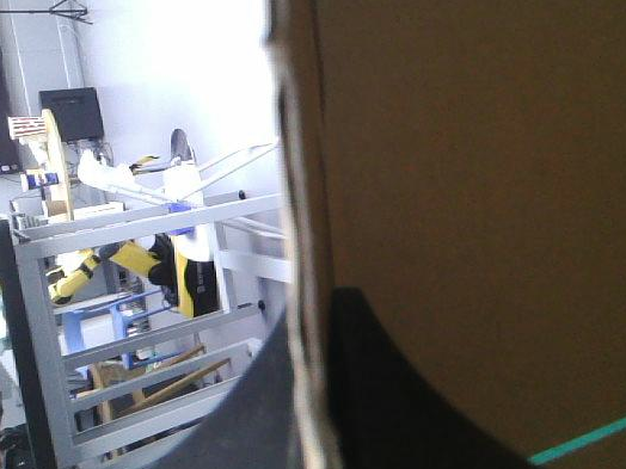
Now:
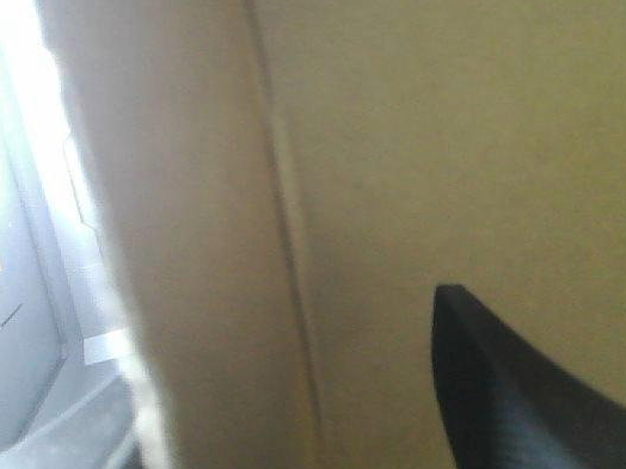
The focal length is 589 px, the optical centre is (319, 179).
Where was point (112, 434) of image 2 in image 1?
on the gripper
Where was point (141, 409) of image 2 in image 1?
on the gripper
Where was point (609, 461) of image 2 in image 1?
on the gripper
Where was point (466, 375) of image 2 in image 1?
on the gripper
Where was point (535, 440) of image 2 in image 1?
on the gripper
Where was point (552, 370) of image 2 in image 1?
on the gripper
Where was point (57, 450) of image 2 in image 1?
on the gripper
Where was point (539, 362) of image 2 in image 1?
on the gripper
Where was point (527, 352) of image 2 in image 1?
on the gripper
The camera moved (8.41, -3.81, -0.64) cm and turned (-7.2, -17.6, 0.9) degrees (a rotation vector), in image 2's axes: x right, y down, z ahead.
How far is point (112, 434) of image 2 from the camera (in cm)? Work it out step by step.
In image 1: it moves with the camera, so can't triangulate
Estimated depth ~ 7.0 cm
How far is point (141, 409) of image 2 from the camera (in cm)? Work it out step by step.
In image 1: it moves with the camera, so can't triangulate
Estimated depth ~ 7.7 cm
